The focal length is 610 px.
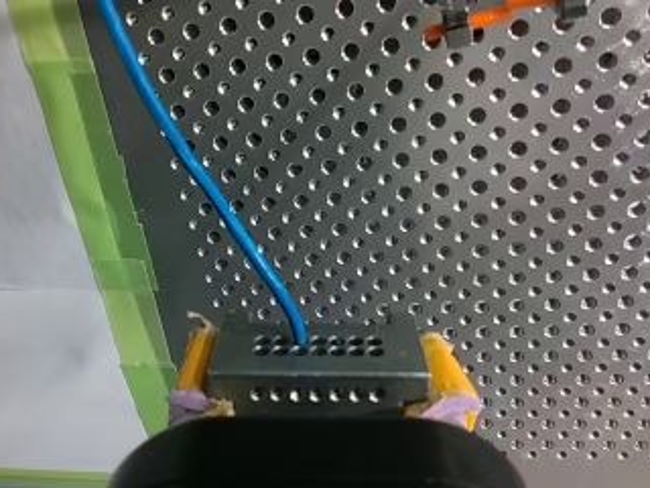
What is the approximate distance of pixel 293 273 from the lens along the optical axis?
0.386 m

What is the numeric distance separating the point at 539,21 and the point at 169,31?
18.3 cm

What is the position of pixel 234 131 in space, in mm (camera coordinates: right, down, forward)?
(-50, -63, 342)

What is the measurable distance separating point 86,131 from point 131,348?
0.164 m

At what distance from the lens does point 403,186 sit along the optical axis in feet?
1.130

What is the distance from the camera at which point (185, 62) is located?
12.85 inches

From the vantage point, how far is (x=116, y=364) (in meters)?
0.453

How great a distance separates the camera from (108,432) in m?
0.497

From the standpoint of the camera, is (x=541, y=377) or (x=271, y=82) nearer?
(x=271, y=82)

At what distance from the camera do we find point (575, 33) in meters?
0.293

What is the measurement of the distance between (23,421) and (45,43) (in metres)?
0.330

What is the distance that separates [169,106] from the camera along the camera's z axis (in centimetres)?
34.1

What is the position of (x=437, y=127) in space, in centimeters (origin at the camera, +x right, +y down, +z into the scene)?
(5.9, -6.1, 32.6)

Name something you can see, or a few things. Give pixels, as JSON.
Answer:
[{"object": "blue cable", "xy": [204, 184]}, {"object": "orange clip", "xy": [488, 15]}, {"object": "black connector", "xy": [315, 360]}]

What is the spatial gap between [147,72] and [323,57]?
0.318ft

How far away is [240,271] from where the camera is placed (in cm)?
39.0

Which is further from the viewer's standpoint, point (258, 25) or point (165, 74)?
point (165, 74)

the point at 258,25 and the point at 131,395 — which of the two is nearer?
the point at 258,25
